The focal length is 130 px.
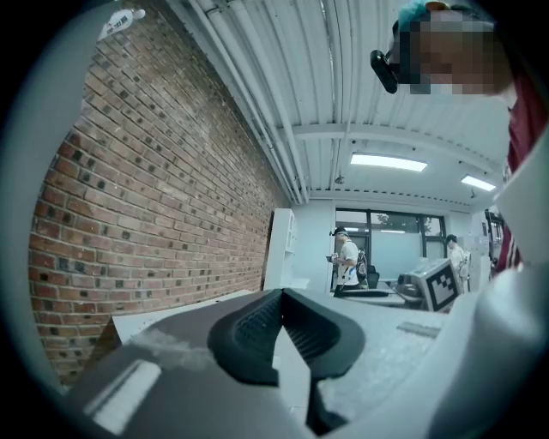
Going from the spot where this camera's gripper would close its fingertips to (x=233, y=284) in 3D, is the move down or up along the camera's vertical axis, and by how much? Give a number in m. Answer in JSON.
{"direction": "down", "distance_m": 0.578}

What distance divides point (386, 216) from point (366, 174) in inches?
56.91

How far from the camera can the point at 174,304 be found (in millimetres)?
594

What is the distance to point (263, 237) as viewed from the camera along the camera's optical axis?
183.2cm

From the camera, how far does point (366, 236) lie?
2.803 meters

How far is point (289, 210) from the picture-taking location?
1.960 m

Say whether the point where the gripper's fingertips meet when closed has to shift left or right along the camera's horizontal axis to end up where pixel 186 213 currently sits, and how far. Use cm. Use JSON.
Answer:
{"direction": "left", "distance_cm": 57.4}

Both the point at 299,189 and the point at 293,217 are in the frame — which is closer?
the point at 293,217

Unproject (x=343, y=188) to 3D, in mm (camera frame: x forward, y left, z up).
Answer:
(2853, -1592, 807)

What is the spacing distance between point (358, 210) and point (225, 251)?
329.0cm

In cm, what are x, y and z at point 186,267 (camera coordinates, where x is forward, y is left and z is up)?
(71.1, 58.4, -29.9)

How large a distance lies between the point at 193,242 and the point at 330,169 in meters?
2.525

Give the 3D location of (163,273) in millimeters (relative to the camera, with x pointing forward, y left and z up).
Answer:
(559, 637, -289)

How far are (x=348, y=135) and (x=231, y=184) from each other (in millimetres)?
1511

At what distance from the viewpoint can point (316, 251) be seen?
9.201ft

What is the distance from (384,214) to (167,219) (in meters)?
4.059

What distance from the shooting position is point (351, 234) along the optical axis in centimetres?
293.5

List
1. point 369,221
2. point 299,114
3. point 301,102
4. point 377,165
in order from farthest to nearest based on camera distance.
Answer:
point 369,221 → point 377,165 → point 299,114 → point 301,102

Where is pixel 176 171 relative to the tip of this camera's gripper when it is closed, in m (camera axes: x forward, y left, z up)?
(0.505, 0.595, 0.345)

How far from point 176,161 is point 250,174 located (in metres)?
0.882

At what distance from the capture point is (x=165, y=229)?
58.8 cm

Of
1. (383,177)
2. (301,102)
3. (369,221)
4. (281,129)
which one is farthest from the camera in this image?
(369,221)

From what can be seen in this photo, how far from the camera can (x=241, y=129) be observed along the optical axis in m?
1.149

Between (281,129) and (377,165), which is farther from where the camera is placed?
(377,165)

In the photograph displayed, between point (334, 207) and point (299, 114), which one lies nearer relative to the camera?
point (299, 114)

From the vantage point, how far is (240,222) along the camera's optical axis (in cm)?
128.9

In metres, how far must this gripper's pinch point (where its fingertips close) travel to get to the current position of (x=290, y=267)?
2.365
